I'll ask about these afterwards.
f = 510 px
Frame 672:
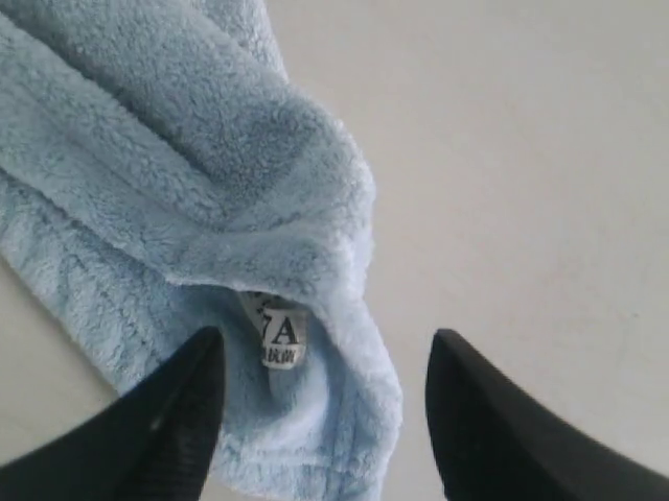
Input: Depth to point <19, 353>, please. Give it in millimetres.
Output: 167 mm.
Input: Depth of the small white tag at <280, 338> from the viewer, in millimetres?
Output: 173 mm.
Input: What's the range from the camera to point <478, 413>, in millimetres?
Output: 87 mm.
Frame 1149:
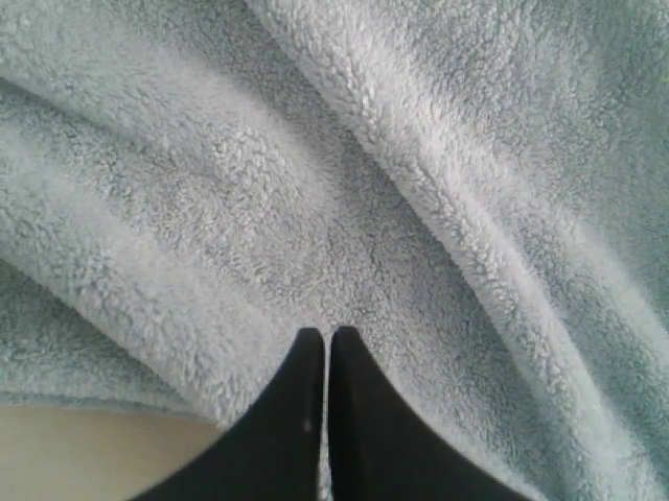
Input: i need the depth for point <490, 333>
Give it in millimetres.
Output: 200 mm.
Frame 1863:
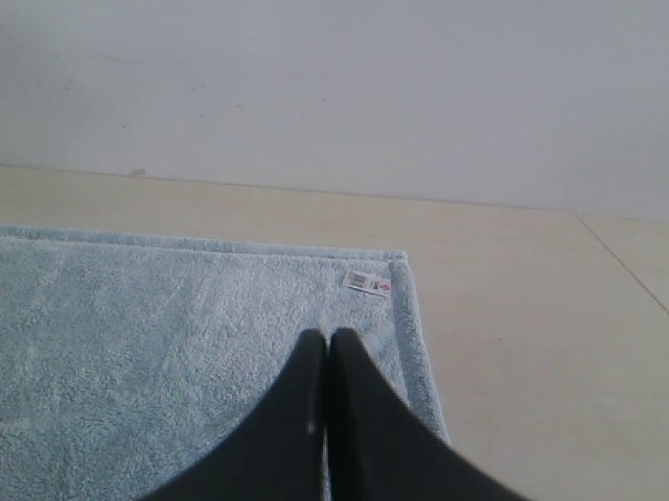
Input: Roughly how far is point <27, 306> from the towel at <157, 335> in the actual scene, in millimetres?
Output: 112 mm.
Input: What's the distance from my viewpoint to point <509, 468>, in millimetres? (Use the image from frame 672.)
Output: 74 mm.
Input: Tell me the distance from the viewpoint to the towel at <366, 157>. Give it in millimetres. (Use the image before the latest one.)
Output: 198 mm.
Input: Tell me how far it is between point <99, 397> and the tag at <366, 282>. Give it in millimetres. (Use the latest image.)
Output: 259 mm.
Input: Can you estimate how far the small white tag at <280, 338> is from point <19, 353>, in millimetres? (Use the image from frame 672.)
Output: 83 mm.
